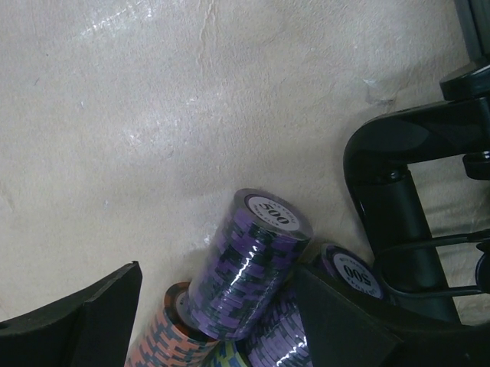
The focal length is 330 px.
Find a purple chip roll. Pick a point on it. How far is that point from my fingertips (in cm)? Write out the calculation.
Where the fingertips would meet: at (216, 269), depth ≈ 14.6 cm
Purple chip roll: at (264, 233), depth ≈ 13.9 cm
Forward = object depth - fingertip depth = 13.9 - 14.6 = -0.7 cm
Right of the fingertips ≈ 2.0 cm
Down from the fingertips ≈ -1.7 cm
Total distance = √(forward² + right² + down²) = √((-0.7)² + 2.0² + (-1.7)²) = 2.7 cm
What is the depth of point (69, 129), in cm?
18.6
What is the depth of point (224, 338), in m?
0.162
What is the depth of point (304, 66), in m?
0.146
